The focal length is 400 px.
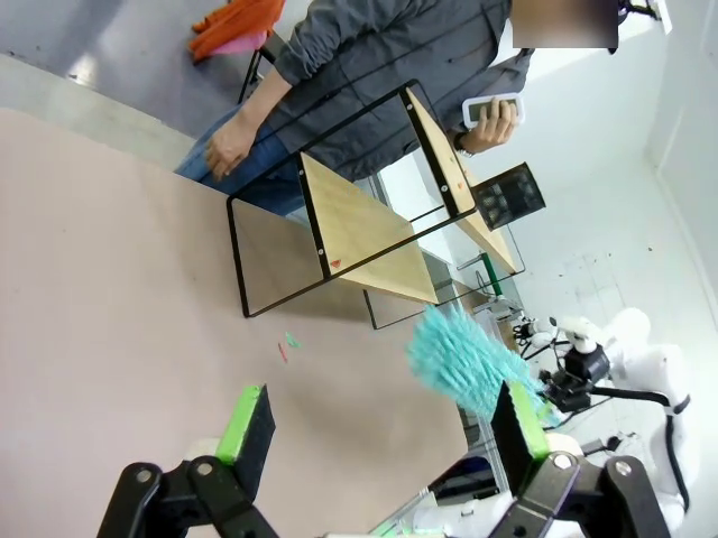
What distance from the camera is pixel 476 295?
8.326ft

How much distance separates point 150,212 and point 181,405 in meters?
0.273

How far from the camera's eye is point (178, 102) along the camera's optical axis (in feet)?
6.167

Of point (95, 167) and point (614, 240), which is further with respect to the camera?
point (614, 240)

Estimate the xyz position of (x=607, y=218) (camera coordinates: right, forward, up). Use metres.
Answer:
(2.443, 3.584, 0.732)

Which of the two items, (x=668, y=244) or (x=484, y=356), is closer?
(x=484, y=356)

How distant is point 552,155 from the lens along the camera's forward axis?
326.7cm

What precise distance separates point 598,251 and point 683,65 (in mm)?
2041

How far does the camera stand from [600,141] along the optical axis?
318.0 centimetres

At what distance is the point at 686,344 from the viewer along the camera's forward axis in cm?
291.2

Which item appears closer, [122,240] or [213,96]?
[122,240]

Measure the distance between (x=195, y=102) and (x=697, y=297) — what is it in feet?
14.214

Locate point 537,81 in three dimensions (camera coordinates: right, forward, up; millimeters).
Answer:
(1208, 2432, 1477)

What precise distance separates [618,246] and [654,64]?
182.7 cm

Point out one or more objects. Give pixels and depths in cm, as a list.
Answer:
- duster (467, 362): 49.3 cm
- shelf (360, 223): 66.3 cm

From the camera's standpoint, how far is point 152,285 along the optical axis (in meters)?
0.473

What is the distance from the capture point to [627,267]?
3.385 m

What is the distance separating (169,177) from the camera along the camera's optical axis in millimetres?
571
